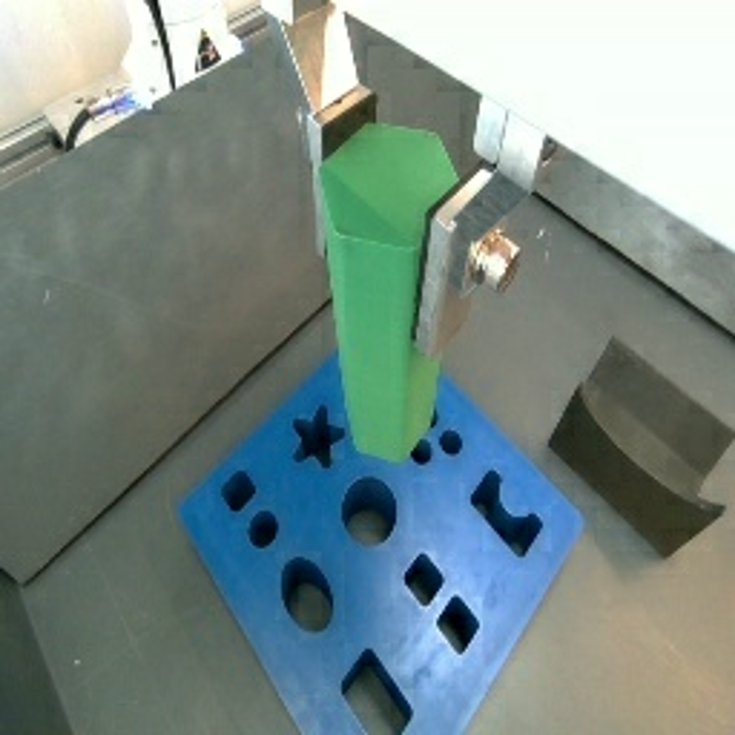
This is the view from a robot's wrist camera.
Need the closer of the surface at [437, 331] and the surface at [213, 337] to the camera.
Answer:
the surface at [437, 331]
Camera-to-surface at [420, 592] range?
Answer:
approx. 36 cm
Depth to the surface at [81, 363], please.
Answer:
approx. 38 cm
How far away from the viewer does the surface at [558, 647] sit?
Answer:
approx. 35 cm
Straight-line distance, the surface at [558, 647] to the surface at [635, 288]?
Answer:
approx. 34 cm
What is the true 3D distance from the surface at [81, 363] to the surface at [437, 331]?
Answer:
approx. 35 cm
Is the surface at [635, 288] nearer the camera than the surface at [90, 480] is? Write 1 for yes and 0 for no.
Answer:
0
